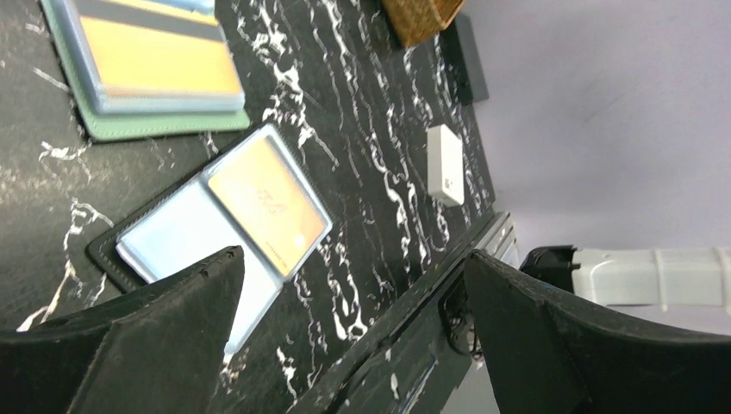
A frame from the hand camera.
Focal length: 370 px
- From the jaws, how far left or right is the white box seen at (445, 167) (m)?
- 0.120 metres to the right
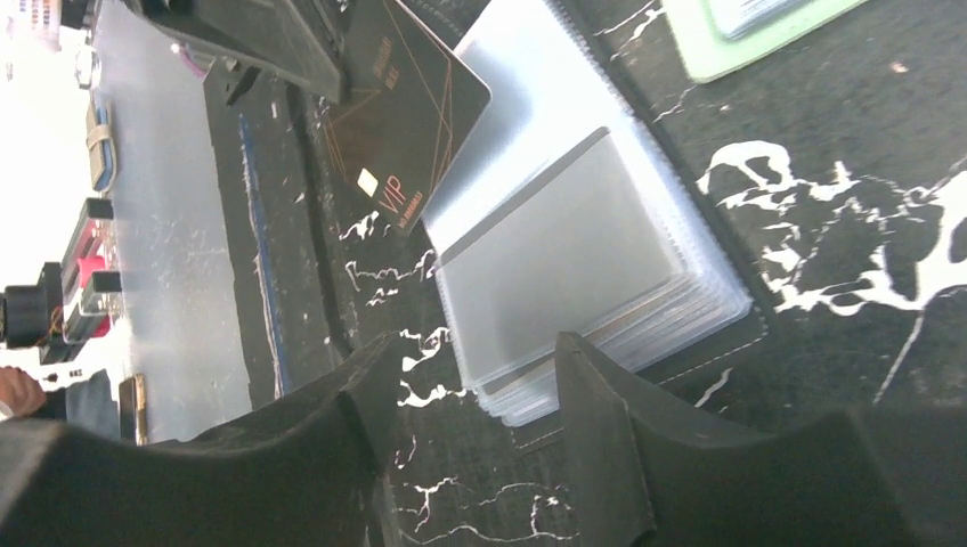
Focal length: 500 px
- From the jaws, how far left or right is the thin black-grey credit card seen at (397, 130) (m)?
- 0.029 metres to the left
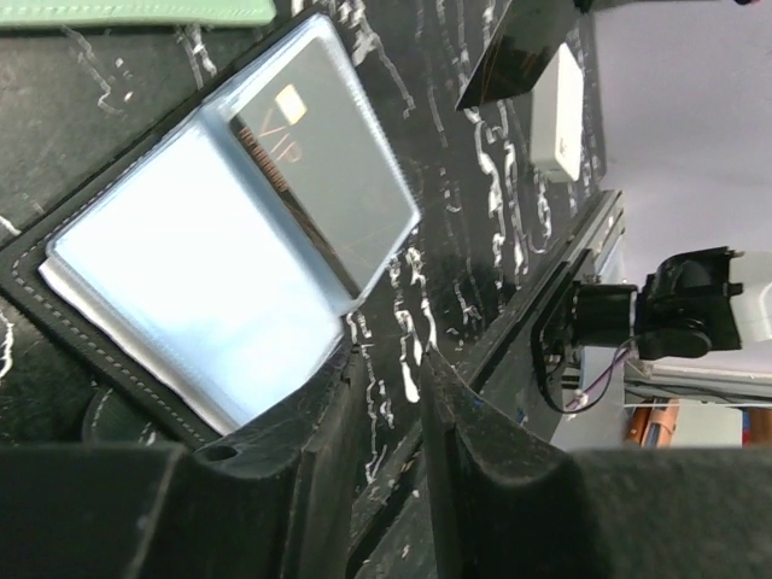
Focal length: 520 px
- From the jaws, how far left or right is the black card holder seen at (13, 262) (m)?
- 0.089 metres to the left
